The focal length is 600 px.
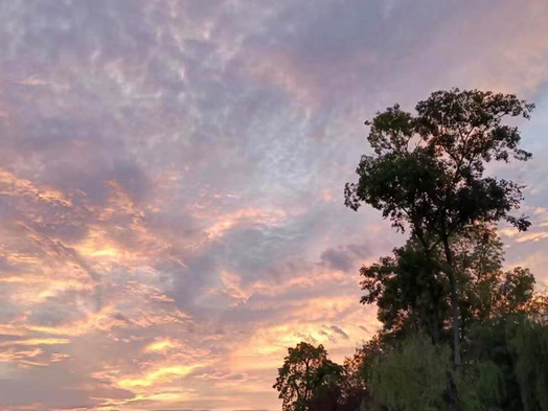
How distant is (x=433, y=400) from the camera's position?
2188 centimetres

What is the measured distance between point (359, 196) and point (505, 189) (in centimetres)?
522

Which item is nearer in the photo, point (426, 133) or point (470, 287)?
point (426, 133)

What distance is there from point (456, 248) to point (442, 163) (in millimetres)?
11633

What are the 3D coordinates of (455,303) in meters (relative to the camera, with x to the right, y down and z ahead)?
(6.42, 3.51, 21.46)

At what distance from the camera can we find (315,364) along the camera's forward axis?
197 feet

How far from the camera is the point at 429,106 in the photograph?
22.7m

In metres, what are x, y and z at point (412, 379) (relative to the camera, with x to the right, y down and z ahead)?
(5.99, 7.53, 25.86)

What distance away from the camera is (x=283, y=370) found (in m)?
60.7

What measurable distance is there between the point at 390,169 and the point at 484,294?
24.9m

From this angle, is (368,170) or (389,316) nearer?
(368,170)

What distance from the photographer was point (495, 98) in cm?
2216

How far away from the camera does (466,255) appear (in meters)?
31.9

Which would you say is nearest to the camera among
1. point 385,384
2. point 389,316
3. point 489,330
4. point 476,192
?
point 476,192

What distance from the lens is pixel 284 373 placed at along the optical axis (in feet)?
198

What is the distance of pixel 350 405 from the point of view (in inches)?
1693

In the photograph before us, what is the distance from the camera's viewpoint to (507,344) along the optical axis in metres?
41.9

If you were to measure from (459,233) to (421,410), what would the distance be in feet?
23.0

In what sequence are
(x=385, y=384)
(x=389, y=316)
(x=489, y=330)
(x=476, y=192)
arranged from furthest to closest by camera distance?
(x=489, y=330) → (x=389, y=316) → (x=385, y=384) → (x=476, y=192)

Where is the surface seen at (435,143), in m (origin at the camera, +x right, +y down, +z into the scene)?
(5.96, -2.24, 22.83)

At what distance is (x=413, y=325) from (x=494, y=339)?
13067 millimetres

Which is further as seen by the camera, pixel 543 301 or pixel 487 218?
pixel 543 301

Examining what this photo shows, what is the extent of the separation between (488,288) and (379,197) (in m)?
25.9
